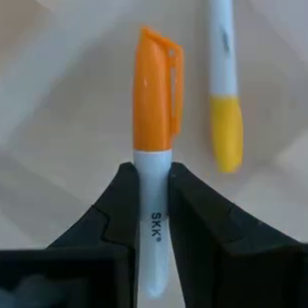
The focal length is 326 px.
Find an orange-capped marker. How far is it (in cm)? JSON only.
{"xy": [154, 139], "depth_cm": 9.3}
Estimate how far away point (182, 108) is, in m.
0.161
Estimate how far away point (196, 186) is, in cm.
8.7
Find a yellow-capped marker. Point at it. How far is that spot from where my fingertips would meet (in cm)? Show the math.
Where the fingertips would meet: pixel (158, 182), depth ~ 10.9 cm
Yellow-capped marker: pixel (224, 79), depth ~ 15.0 cm
Forward = object depth - fingertip depth = 15.0 - 10.9 = 4.1 cm
Right of the fingertips ~ 3.5 cm
Down from the fingertips ~ -4.1 cm
Total distance = sqrt(forward**2 + right**2 + down**2) = sqrt(4.1**2 + 3.5**2 + (-4.1)**2) = 6.8 cm
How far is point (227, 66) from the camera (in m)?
0.149
